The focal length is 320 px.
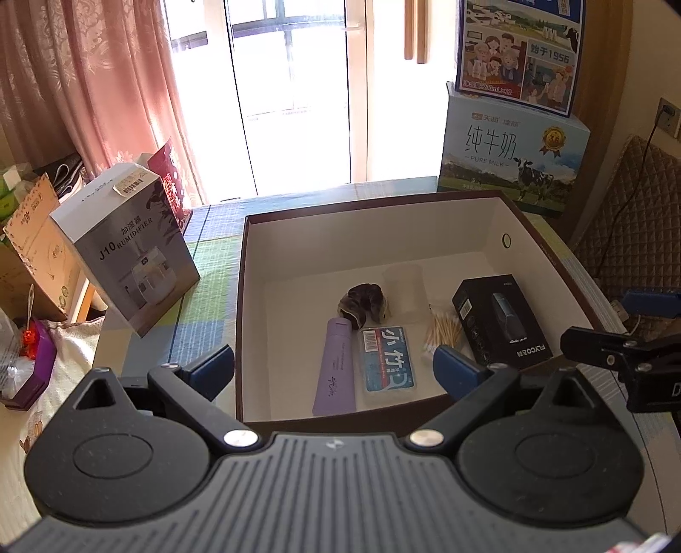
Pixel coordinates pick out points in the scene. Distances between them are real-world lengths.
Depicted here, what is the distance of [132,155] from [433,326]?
1449 mm

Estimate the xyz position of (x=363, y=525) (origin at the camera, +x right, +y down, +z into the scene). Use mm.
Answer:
(5, 40, 38)

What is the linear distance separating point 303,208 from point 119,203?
220 mm

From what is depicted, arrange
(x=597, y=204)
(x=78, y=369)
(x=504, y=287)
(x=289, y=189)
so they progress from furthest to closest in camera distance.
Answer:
(x=289, y=189) > (x=597, y=204) > (x=78, y=369) > (x=504, y=287)

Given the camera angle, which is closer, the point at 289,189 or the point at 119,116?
the point at 119,116

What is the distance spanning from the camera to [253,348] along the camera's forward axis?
0.296m

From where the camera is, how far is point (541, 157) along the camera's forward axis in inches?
18.04

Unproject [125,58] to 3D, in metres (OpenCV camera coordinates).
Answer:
(-0.860, -0.874, 0.864)

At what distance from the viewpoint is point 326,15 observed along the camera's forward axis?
3.787 feet

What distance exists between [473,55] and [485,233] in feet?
1.008

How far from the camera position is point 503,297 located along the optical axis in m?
0.345

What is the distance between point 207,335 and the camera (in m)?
0.390

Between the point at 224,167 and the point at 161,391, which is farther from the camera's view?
the point at 224,167

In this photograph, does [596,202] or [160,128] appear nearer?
[596,202]

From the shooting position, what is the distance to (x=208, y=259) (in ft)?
1.600

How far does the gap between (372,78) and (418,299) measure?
1391 mm

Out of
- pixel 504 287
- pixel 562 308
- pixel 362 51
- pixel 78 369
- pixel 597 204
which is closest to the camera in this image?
pixel 562 308

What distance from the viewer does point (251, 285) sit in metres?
0.342

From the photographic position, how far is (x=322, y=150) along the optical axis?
1.678 m

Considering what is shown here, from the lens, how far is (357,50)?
1.259m

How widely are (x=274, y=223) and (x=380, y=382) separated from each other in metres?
0.219

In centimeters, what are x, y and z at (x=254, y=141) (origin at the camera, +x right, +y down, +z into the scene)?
(-41.9, -67.5, 152.5)

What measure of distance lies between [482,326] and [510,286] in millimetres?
80
